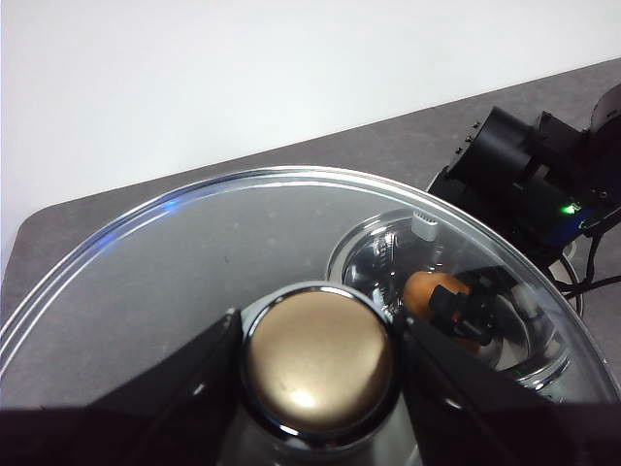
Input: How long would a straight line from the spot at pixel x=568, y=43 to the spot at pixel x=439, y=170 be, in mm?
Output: 460 millimeters
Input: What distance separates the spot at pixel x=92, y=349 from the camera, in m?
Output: 0.190 meters
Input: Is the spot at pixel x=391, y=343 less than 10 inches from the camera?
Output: yes
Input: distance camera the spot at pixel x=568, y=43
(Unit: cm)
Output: 94.1 centimeters
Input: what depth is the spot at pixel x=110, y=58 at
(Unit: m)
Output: 0.708 meters
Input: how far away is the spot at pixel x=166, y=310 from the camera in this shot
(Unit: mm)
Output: 202 millimeters
